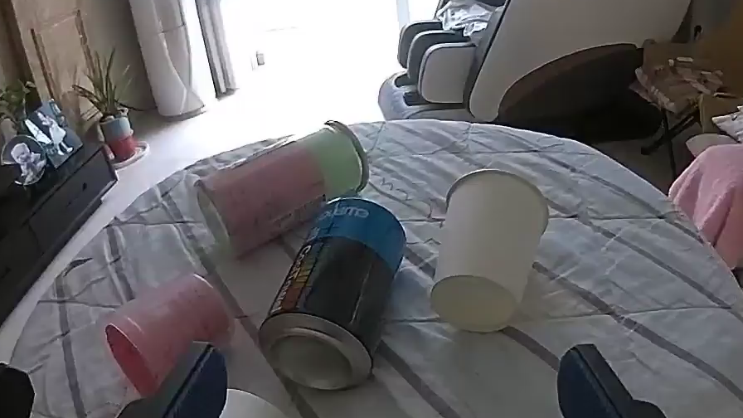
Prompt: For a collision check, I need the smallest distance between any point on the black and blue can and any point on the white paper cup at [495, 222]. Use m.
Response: ~0.024 m

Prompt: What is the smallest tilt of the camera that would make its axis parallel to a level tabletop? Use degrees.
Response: ~33 degrees

